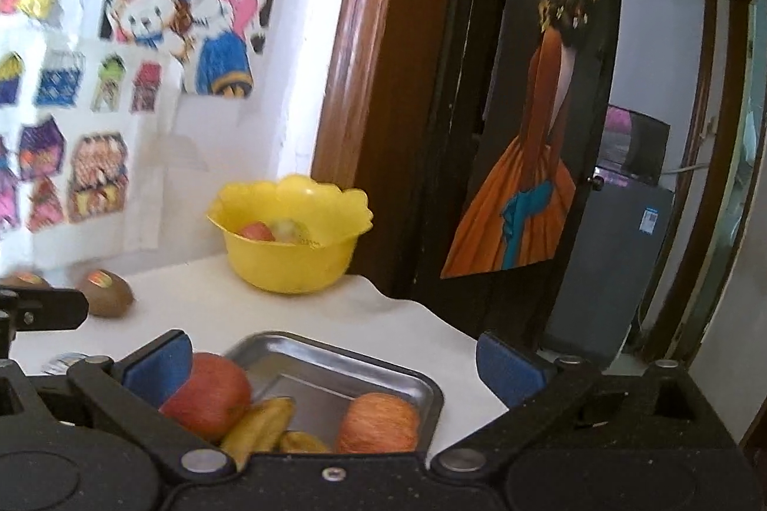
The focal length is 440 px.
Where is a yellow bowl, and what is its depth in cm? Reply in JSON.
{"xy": [334, 216], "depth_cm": 64.1}
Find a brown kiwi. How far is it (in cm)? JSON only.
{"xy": [108, 294], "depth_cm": 41.9}
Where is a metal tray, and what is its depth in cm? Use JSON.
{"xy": [321, 376], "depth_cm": 41.5}
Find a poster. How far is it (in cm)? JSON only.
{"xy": [56, 179], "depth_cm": 41.6}
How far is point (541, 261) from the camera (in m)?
1.250
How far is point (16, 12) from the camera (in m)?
0.313
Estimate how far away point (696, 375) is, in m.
1.041
